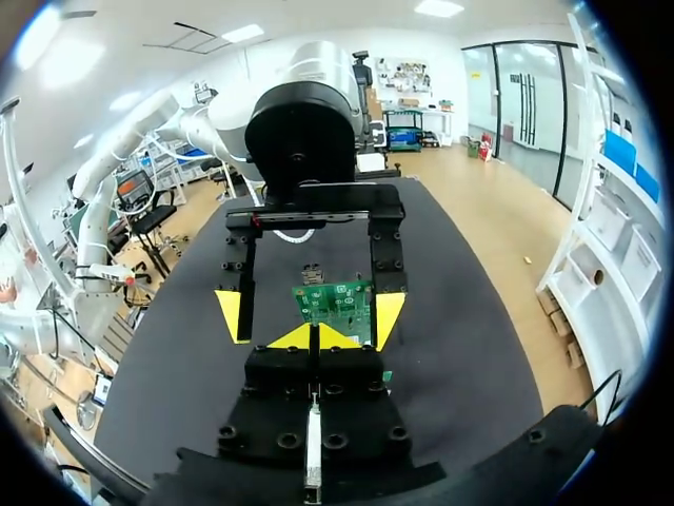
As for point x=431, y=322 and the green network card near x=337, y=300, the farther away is point x=431, y=322.
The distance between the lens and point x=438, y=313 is 28 cm.
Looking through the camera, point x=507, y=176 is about 223 cm away.
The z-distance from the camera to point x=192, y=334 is 31 cm.
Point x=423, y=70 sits 265 cm from the camera.
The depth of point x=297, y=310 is 33 cm.
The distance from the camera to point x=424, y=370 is 22 cm.
